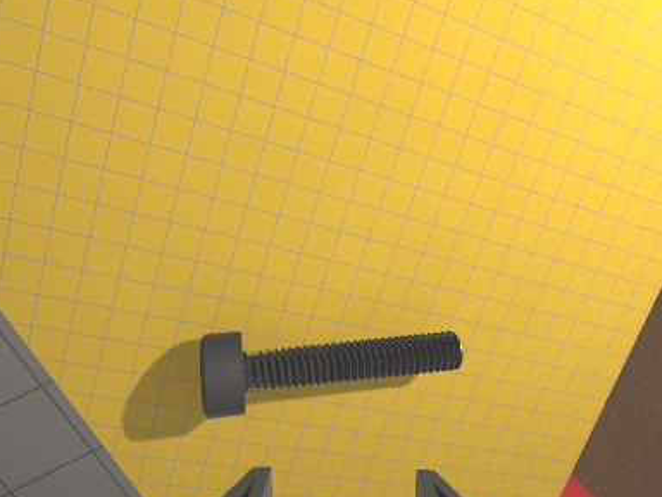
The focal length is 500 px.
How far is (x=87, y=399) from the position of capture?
0.782 ft

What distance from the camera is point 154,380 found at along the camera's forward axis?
243mm

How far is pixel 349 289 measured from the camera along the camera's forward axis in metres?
0.252

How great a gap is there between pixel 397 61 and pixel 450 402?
0.189 m

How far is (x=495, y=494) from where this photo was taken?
12.52 inches

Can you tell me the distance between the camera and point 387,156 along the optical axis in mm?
236

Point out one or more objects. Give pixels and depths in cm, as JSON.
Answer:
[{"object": "bolt", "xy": [312, 364], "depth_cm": 23.2}]

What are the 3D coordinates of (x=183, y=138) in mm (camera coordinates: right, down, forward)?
(-64, -47, 214)

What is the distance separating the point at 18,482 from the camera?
0.796ft

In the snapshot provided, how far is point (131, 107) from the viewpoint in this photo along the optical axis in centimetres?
20.6

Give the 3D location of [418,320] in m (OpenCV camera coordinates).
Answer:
(0.047, 0.038, 0.267)

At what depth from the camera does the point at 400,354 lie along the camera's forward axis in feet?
0.791
